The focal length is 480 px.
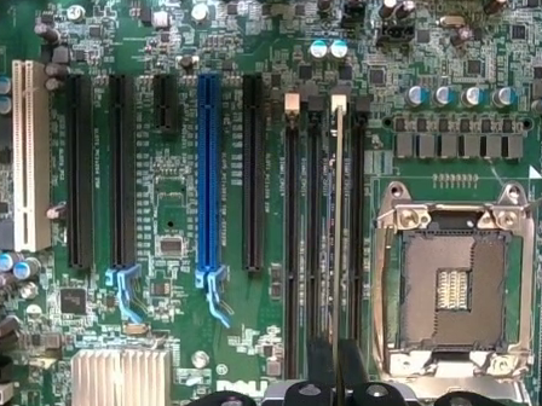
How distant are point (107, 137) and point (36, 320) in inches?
3.78

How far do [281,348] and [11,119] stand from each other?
0.167 meters

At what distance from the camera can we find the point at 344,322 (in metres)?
0.229

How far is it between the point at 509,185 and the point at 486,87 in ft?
0.156

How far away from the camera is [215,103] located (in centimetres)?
21.7

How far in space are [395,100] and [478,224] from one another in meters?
0.071

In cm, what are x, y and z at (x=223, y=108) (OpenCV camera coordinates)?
(-2.2, -4.5, 22.4)

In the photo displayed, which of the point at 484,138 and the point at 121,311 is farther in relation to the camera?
the point at 121,311

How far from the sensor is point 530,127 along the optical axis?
217 mm

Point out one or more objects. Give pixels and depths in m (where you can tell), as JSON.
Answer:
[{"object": "motherboard", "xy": [188, 38], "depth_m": 0.222}, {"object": "ram", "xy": [339, 193]}]

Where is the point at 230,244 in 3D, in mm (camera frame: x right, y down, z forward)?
(-19, 20, 230)

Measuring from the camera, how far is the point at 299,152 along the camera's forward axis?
0.730ft

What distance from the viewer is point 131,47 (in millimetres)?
224

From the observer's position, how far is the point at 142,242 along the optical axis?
0.232m

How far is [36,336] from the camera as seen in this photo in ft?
0.781

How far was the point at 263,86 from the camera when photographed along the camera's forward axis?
0.717 ft

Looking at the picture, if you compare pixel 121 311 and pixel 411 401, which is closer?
pixel 411 401
